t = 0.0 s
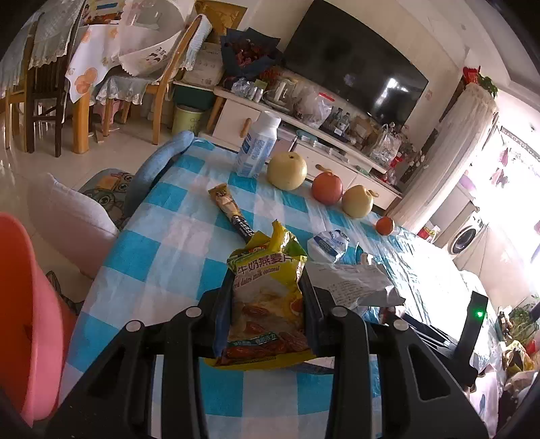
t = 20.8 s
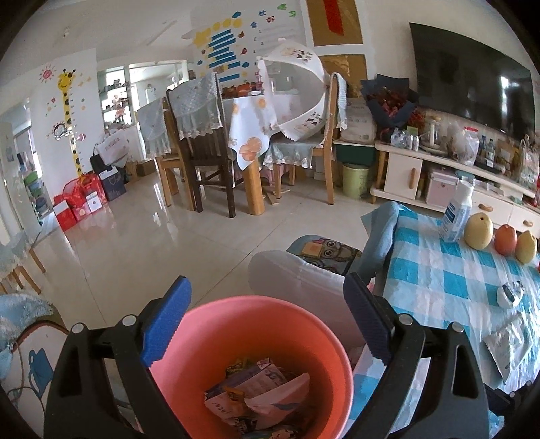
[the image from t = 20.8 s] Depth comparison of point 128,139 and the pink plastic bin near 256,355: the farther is point 128,139.
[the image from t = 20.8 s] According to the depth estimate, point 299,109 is one hundred twenty centimetres from the camera.
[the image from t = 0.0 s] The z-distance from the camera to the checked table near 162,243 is twenty-two centimetres.
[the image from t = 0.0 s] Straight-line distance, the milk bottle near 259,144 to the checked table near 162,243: twenty-four centimetres.
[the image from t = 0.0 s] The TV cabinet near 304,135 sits one hundred thirty-eight centimetres from the camera.
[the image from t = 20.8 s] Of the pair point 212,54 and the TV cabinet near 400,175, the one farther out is point 212,54.
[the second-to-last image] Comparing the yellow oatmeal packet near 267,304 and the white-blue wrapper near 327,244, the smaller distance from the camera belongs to the yellow oatmeal packet.
